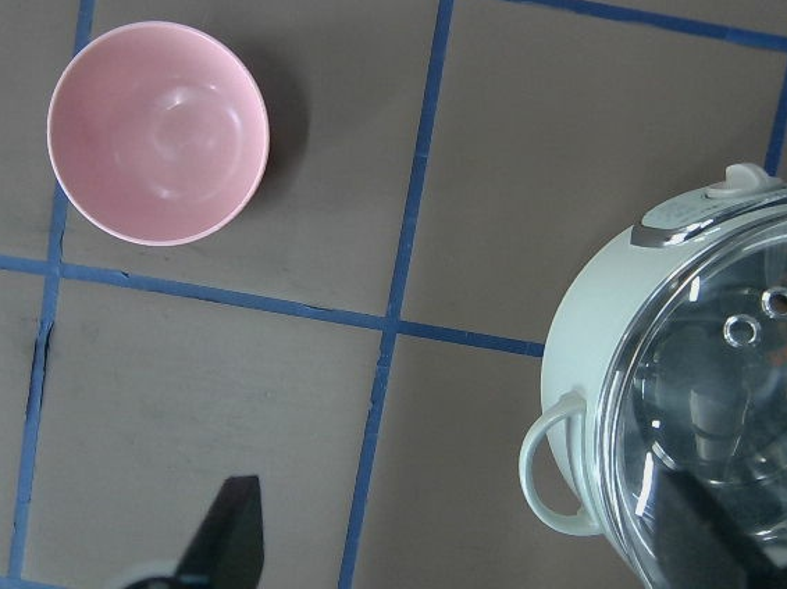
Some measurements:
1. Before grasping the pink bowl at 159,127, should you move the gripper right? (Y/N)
N
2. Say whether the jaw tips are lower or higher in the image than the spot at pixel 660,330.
In the image, the jaw tips appear lower than the spot at pixel 660,330.
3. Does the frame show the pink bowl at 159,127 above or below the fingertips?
In the frame, the pink bowl at 159,127 is above the fingertips.
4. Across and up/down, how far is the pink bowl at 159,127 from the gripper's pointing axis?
Go 0.177 m left and 0.116 m up.
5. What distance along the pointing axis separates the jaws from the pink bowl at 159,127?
I'd say 0.287 m.
